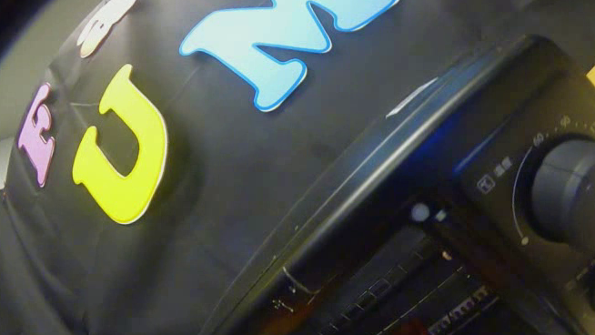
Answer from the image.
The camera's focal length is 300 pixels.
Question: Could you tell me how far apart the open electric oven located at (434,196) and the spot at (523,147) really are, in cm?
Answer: Approximately 3.0 cm.

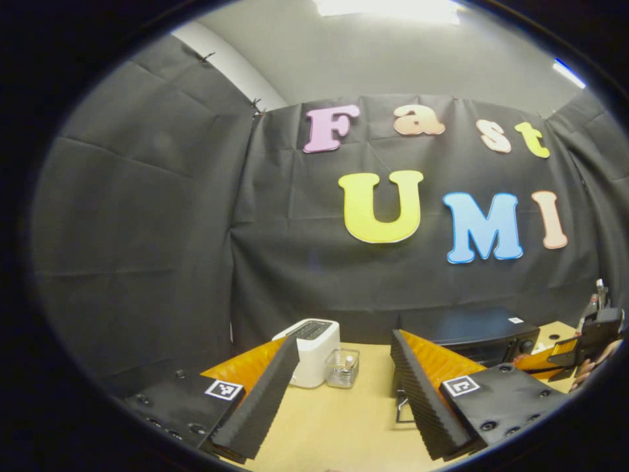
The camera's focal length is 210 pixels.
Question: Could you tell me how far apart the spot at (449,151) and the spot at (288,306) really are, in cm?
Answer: Approximately 115.0 cm.

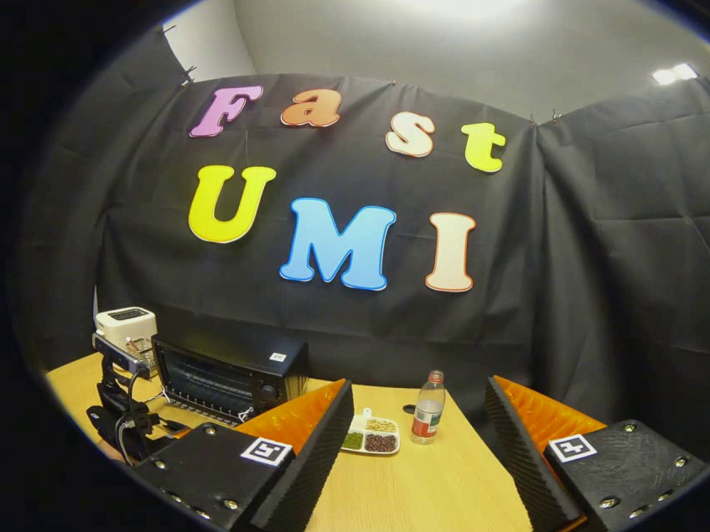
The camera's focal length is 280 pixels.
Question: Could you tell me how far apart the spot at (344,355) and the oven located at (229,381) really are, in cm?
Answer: Approximately 37.9 cm.

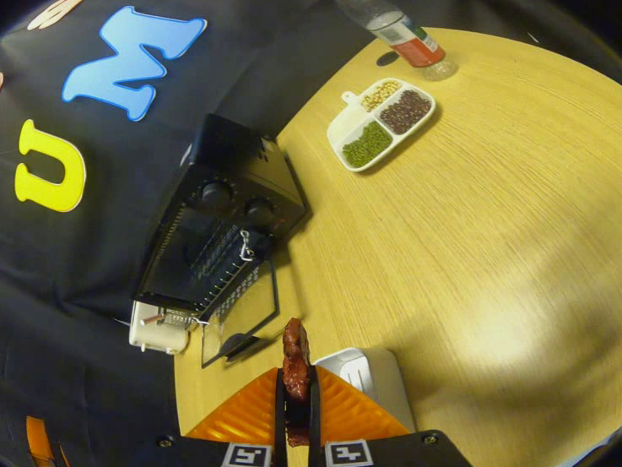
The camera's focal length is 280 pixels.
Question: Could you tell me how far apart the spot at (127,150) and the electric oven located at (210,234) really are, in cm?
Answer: Approximately 38.3 cm.

